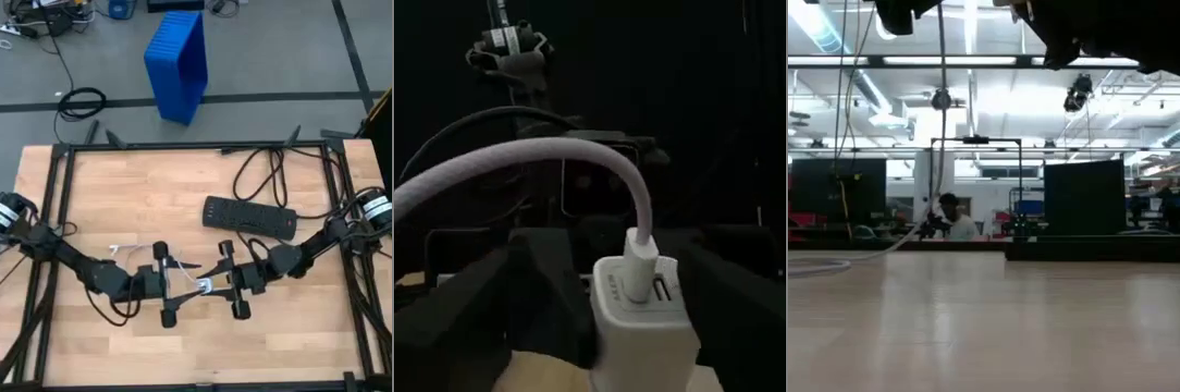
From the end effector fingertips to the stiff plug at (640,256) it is 14 mm.
